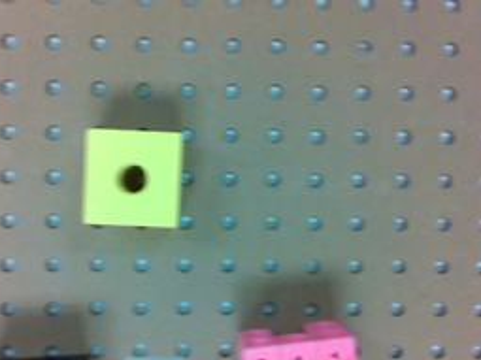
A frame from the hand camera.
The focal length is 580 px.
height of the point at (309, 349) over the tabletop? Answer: 3.9 centimeters
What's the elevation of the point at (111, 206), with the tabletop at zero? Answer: 3.1 centimeters
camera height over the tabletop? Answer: 33.8 centimeters
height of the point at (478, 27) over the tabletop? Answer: 0.0 centimeters
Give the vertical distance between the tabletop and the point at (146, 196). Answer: 3.1 centimeters
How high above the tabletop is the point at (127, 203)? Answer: 3.1 centimeters
